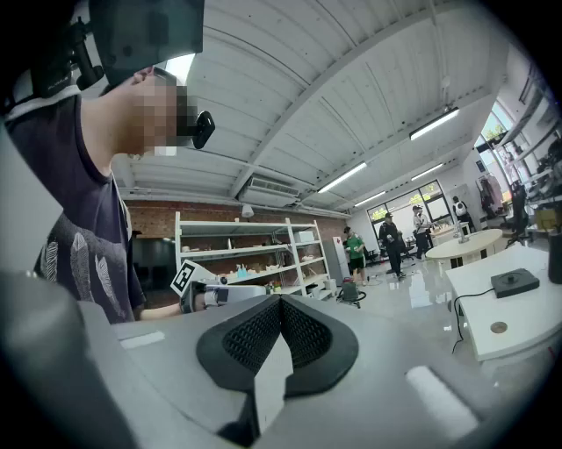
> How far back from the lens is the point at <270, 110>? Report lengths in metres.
Approx. 1.29 metres
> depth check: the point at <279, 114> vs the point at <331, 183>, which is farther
The point at <331, 183>
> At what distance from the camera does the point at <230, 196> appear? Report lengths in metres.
Approx. 2.57 metres
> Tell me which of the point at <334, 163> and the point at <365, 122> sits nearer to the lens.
The point at <365, 122>
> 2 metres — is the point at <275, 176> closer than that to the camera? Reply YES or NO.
NO
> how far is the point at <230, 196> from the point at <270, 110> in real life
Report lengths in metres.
Approx. 1.75 metres
